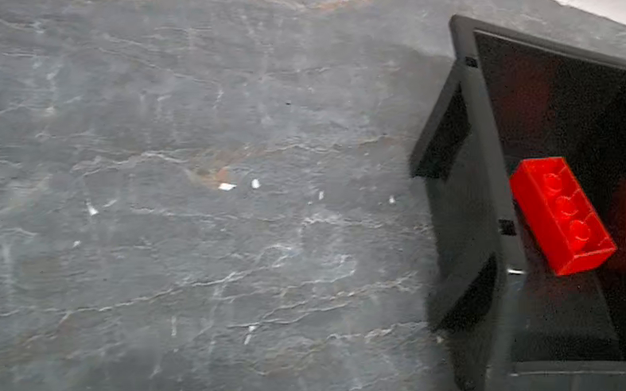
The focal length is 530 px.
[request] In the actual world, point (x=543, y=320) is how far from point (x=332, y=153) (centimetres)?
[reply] Straight line: 14.3 cm.
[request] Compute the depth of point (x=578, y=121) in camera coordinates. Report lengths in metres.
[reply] Roughly 0.299 m.
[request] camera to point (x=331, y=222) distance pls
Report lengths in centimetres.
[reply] I'd say 27.8 cm.
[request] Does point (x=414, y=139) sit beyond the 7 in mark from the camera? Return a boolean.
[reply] true
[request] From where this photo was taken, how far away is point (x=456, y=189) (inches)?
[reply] 10.4 in, roughly.
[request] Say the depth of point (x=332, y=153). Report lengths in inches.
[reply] Its depth is about 12.1 in.
